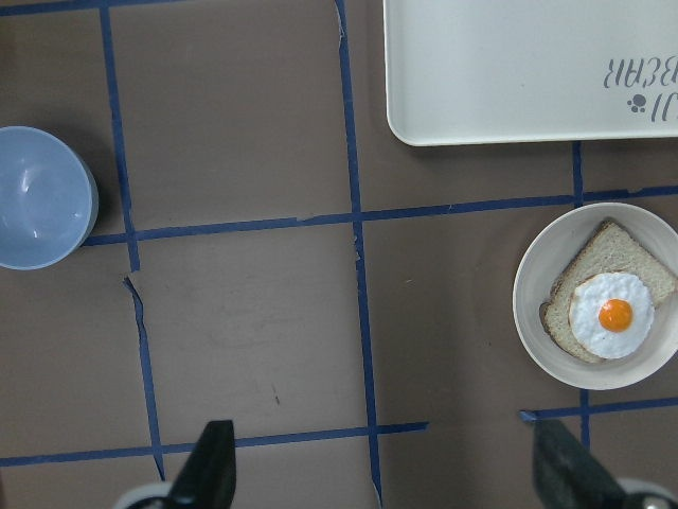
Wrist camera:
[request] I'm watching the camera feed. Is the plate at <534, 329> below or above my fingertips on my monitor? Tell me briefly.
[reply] In the picture, the plate at <534, 329> is above the fingertips.
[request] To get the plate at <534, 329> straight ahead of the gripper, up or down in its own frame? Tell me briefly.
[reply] Shift down.
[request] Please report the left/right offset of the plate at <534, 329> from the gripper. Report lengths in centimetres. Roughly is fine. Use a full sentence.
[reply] Seen from the wrist camera, the plate at <534, 329> is offset from the fingertips by 19 centimetres right.
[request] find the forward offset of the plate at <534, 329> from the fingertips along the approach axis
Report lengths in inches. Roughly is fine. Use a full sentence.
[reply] Depth-wise, along the approach, the plate at <534, 329> lies in front of the fingers by 14 inches.
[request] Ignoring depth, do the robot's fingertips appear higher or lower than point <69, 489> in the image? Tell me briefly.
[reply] The robot's fingertips are higher in the image.
